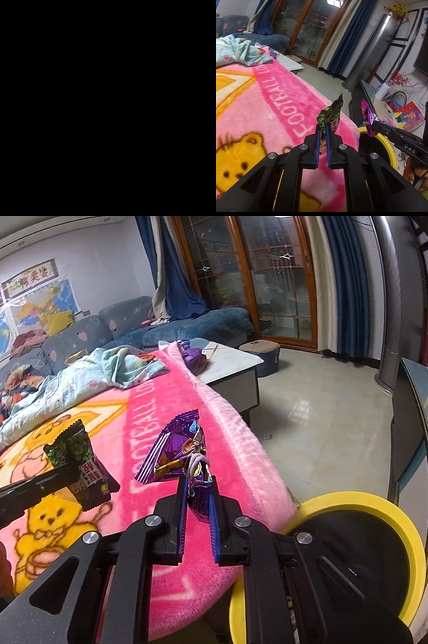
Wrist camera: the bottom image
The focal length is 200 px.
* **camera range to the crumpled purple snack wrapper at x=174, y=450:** 13 cm
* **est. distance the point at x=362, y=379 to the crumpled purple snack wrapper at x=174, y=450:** 182 cm
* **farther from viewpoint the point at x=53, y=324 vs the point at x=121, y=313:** the point at x=121, y=313
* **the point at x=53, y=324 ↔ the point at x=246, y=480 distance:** 303 cm
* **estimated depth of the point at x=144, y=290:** 262 cm
